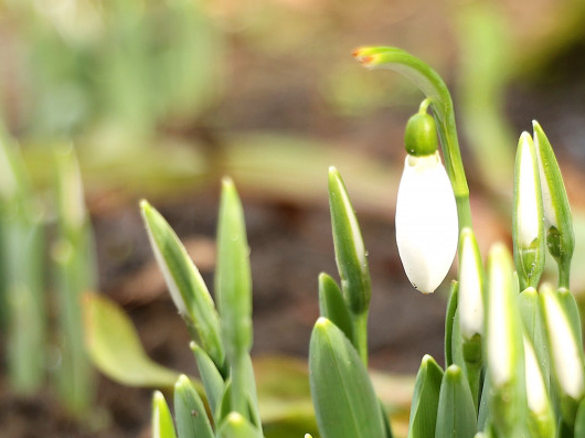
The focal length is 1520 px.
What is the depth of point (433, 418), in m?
0.22
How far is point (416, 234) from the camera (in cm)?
20.1
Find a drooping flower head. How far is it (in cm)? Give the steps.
Location: (425, 207)
Endpoints: (422, 111), (428, 292)
Size in the image = √((428 − 422)² + (292 − 111)²) = 181 px
Actual size ≈ 2.4 cm
Distance from the camera = focal length × actual size / size in the image = 1520 × 2.4 / 181 = 20.2 cm
